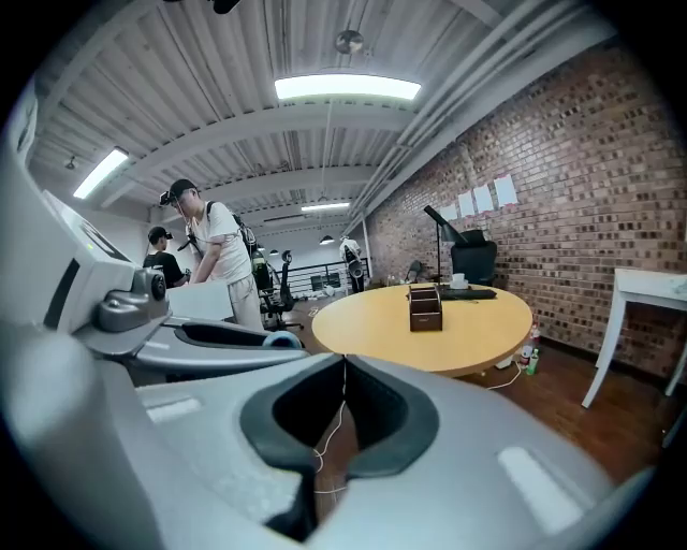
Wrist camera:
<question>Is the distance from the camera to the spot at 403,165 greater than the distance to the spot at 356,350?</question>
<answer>Yep.</answer>
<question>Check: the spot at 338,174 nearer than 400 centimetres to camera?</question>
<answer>Yep.</answer>
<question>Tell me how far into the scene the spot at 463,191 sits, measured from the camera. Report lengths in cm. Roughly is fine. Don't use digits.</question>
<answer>One hundred seventy-two centimetres.</answer>
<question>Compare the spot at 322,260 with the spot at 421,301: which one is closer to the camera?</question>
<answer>The spot at 421,301.</answer>
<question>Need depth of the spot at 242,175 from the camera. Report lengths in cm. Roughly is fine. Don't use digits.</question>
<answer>Two hundred sixty-nine centimetres.</answer>
